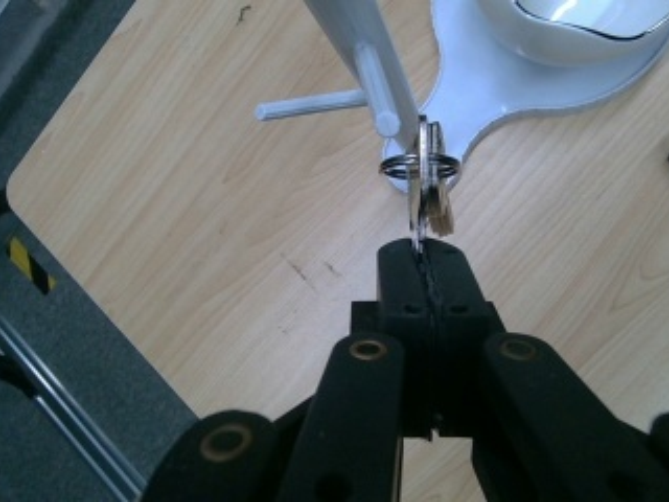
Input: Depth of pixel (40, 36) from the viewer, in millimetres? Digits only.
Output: 1224
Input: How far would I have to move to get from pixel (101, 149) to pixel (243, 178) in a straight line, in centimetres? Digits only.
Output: 14.6
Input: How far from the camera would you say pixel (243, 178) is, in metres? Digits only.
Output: 0.380
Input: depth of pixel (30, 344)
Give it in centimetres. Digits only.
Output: 122.8
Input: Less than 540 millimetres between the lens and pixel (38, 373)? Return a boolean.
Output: false
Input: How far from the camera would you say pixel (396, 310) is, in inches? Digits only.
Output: 3.2
